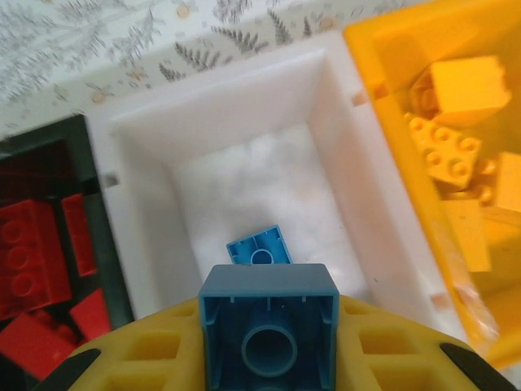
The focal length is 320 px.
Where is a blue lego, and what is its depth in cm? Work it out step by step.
Location: (269, 314)
Opposite edges: (203, 327), (336, 327)
Apparent size = 336 - 203 = 133 px
Actual size ~ 3.0 cm
Depth = focal length * actual size / apparent size = 320 * 3.0 / 133 = 7.2 cm
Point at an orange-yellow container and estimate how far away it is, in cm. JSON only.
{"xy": [383, 98], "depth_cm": 13.4}
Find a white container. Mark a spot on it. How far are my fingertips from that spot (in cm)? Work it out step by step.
Where the fingertips would meet: pixel (269, 312), depth ~ 9.4 cm
White container: pixel (146, 138), depth ~ 16.0 cm
Forward = object depth - fingertip depth = 16.0 - 9.4 = 6.6 cm
Right of the fingertips ~ -6.1 cm
Down from the fingertips ~ -6.3 cm
Distance = sqrt(forward**2 + right**2 + down**2) = sqrt(6.6**2 + (-6.1)**2 + (-6.3)**2) = 11.0 cm
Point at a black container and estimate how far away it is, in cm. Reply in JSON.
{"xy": [98, 236], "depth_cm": 13.0}
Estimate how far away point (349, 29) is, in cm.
14.0
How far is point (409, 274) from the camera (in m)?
0.128
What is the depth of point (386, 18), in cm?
14.1
